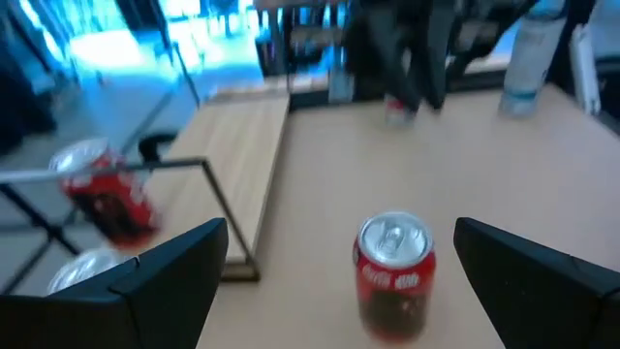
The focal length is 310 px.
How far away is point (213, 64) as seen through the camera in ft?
10.691

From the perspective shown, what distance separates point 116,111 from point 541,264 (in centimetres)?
359.8

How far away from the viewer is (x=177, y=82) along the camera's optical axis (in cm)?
334.9

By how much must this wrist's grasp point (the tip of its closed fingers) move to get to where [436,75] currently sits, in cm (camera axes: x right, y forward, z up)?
(7.4, 10.4, 8.9)

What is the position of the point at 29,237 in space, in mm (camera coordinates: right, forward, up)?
(-1645, 1800, -350)

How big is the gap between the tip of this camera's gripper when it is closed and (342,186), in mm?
367

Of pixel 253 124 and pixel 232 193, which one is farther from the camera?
pixel 253 124

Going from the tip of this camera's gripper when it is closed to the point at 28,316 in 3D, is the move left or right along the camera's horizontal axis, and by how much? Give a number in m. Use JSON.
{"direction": "left", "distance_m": 0.047}

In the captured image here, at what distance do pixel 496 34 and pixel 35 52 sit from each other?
4.128m

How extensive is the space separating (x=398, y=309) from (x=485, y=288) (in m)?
0.167

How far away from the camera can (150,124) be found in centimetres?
269.2

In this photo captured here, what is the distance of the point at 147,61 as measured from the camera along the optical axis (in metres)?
3.412

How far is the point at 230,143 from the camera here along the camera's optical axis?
52.7 cm

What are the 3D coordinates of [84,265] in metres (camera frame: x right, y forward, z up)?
(-0.187, 0.254, -0.072)

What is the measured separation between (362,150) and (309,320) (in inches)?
11.87

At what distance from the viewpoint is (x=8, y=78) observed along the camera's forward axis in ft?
8.249

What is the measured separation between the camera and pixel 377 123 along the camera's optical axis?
596mm

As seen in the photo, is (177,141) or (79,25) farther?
(79,25)

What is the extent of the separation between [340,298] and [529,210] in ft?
0.863

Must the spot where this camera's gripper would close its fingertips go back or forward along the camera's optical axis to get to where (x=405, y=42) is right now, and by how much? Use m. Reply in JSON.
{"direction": "forward", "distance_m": 0.112}

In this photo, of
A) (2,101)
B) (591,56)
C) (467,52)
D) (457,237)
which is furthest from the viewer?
(2,101)

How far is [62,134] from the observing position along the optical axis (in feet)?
9.144

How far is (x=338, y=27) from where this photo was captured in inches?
9.46

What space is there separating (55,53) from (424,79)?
4.169 meters

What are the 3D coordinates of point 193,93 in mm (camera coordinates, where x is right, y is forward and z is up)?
(-1175, 3062, 823)

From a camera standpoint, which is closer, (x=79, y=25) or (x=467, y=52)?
(x=467, y=52)

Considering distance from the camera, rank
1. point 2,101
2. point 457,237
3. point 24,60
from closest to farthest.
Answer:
point 457,237, point 2,101, point 24,60
